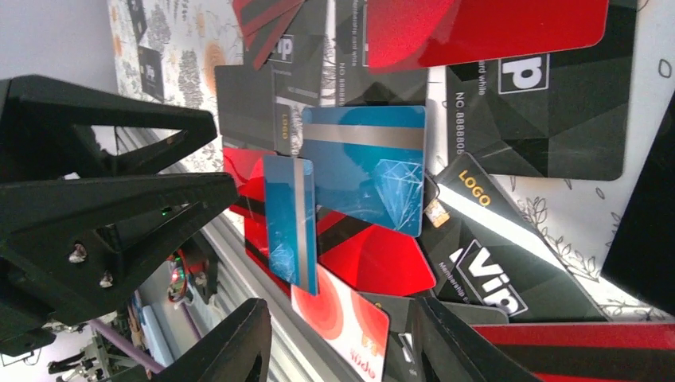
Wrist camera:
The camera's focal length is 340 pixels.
Operator: Where the thin card at x=289, y=171 is the reference, is the plain black card at x=537, y=107 right or left of it in the photo?
A) left
B) right
Robot: B
Operator: Against the red card at x=425, y=33 as a reference, what is the depth of the thin card at x=289, y=171 relative to the camera? Pick farther or closer.
A) closer
B) farther
Robot: B
Operator: Compared to the red card at x=425, y=33, is the thin card at x=289, y=171 down or up on screen?
A) up
B) down
Robot: B
Operator: Which way, left or right, should the plain black card at x=537, y=107 be dragged across the image to reach the red card at x=425, y=33?
A) right
B) left
Robot: B
Operator: Would carrying the plain black card at x=537, y=107 to the thin card at x=289, y=171 move it farther from the camera or closer to the camera?
A) farther
B) closer
Robot: A
Operator: To reach the plain black card at x=537, y=107, which vertical direction in the picture must the thin card at x=289, y=171 travel?
A) up
B) down
Robot: A
